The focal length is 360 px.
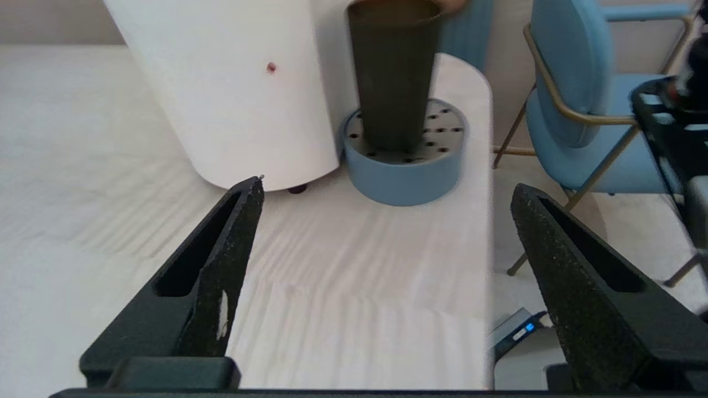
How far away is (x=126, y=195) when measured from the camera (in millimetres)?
461

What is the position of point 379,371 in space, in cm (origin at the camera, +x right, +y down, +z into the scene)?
(1.8, 12.4, 26.3)

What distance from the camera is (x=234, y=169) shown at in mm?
380

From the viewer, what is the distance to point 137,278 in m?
0.36

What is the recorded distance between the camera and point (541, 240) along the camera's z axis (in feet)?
0.39

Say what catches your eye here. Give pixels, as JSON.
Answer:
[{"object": "cup", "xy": [393, 71]}]

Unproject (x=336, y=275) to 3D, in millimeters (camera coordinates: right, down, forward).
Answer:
(-17, 67, 331)

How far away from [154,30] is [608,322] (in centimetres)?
34.8

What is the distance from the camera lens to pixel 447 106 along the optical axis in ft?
1.35

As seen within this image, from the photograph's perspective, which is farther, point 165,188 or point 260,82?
point 165,188

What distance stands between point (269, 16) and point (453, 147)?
209 mm

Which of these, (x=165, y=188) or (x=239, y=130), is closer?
(x=239, y=130)

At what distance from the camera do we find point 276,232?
0.38 meters

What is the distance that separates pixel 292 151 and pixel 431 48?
0.528 ft

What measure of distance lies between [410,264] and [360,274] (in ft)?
0.15

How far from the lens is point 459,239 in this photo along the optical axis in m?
0.34

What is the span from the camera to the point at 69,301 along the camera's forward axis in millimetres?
349
